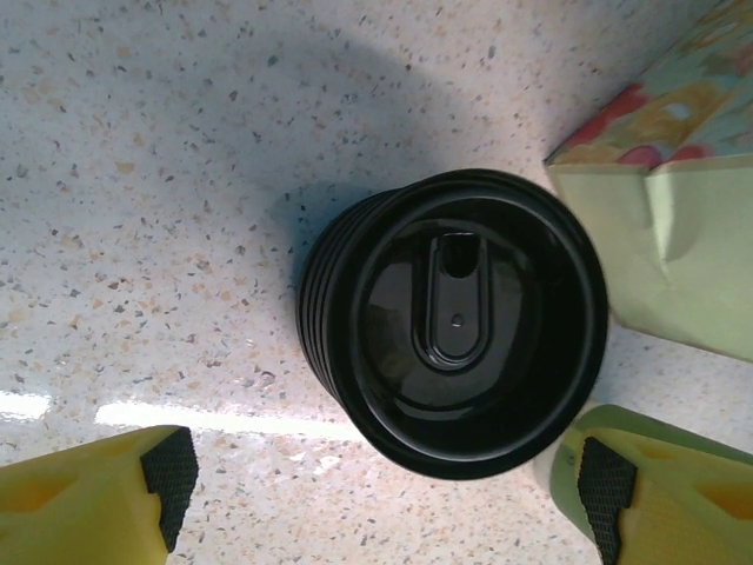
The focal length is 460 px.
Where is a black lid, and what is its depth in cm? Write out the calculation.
Position in the image: (453, 294)
Endpoints: (412, 185), (504, 470)
Apparent size = √((504 − 412)² + (470 − 185)²) = 299 px
Real size ≈ 8.9 cm
Distance from the camera = focal length × real size / apparent size = 460 × 8.9 / 299 = 13.7 cm
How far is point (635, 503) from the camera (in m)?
0.07
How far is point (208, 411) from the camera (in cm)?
17.3
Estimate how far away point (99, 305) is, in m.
0.15
